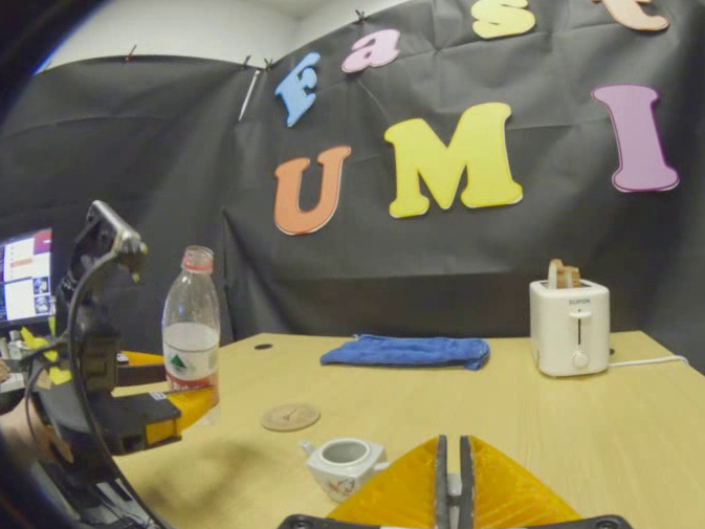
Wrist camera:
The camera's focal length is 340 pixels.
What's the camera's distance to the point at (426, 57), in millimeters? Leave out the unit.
874
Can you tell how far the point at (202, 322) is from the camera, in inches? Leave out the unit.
11.2
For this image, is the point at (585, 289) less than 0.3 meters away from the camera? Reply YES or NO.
NO.
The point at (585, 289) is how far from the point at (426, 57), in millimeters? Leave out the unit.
945
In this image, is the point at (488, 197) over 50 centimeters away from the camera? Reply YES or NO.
YES.
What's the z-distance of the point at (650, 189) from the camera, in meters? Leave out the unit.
0.462
